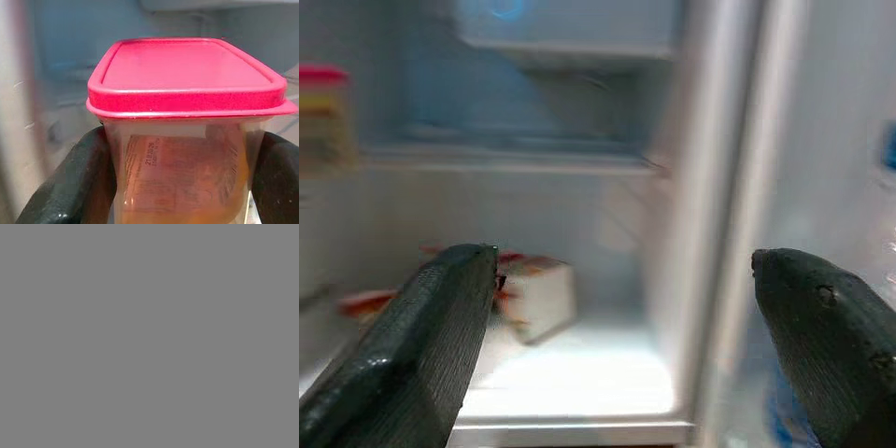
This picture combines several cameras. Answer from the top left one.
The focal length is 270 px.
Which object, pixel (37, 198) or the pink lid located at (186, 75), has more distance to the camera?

the pink lid located at (186, 75)

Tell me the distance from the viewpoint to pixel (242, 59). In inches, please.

4 inches

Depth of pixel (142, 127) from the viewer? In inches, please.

3 inches

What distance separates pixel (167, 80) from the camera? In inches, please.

3 inches

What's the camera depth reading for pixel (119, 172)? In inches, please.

4 inches

